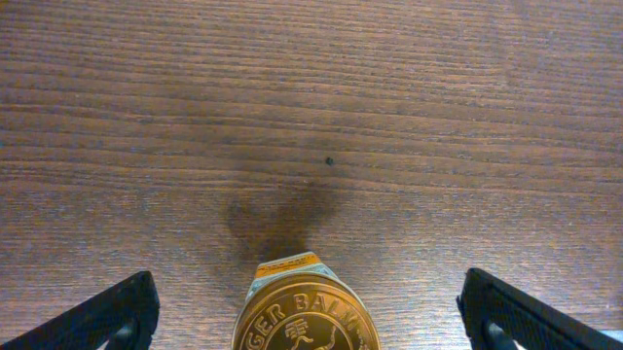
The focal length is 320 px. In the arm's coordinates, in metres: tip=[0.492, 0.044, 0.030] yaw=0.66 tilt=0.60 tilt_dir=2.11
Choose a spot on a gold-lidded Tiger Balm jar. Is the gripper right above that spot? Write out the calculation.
Gold-lidded Tiger Balm jar: at (304, 314)
Where the gripper would land: (308, 286)
Gap right in the image ≈ -0.002 m
Gap up in the image ≈ -0.005 m
Image right, in the arm's axes = (cos(yaw), sin(yaw)) = (cos(0.66), sin(0.66)) = (0.790, 0.613)
Image up, in the arm's axes = (-sin(yaw), cos(yaw)) = (-0.613, 0.790)
Move = gap right × image right + gap up × image up = -0.002 × (0.790, 0.613) + (-0.005) × (-0.613, 0.790) = (0.001, -0.005) m
Goal = tip + move = (0.492, 0.044) + (0.001, -0.005) = (0.493, 0.039) m
Length of the move = √(0.001² + (-0.005)²) = 0.005 m
Lined up (within 0.02 m)? 0.005 < 0.02, so yes
